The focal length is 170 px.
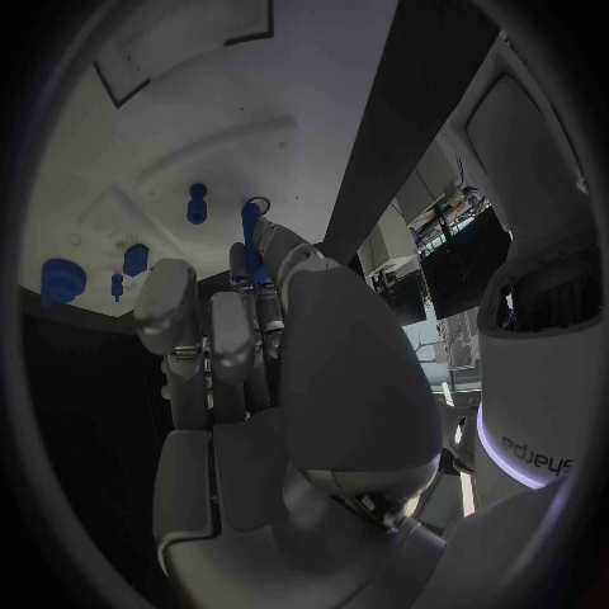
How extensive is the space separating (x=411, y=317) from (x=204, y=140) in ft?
5.87

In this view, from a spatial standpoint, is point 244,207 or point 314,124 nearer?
point 314,124

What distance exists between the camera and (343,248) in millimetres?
307

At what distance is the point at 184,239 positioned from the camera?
0.14 m

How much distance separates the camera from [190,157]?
76 millimetres

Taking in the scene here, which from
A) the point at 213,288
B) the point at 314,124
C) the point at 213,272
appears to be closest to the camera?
the point at 314,124

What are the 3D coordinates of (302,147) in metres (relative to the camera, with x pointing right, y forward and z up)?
(0.002, 0.104, 0.090)

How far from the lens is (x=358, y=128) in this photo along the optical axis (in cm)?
9.9

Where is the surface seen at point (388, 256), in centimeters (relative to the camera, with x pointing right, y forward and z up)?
(79.5, 139.6, 33.9)

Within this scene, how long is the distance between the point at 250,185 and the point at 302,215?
7.5 centimetres

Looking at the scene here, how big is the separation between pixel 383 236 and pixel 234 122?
160.8 centimetres

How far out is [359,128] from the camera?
0.10 meters

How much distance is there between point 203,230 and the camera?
13.8 cm

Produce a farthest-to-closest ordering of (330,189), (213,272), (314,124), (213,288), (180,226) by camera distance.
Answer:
(213,288)
(213,272)
(330,189)
(180,226)
(314,124)

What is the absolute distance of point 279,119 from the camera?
0.262ft

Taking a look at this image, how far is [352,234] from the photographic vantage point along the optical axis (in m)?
0.27

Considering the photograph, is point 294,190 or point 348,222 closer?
point 294,190

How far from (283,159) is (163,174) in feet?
0.27

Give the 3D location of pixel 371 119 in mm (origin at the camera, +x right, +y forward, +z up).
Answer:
(53, 93, 110)

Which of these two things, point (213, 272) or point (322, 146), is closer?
point (322, 146)

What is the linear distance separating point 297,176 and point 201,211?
0.259 ft

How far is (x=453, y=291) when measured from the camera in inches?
32.99

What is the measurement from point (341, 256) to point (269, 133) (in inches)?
11.01
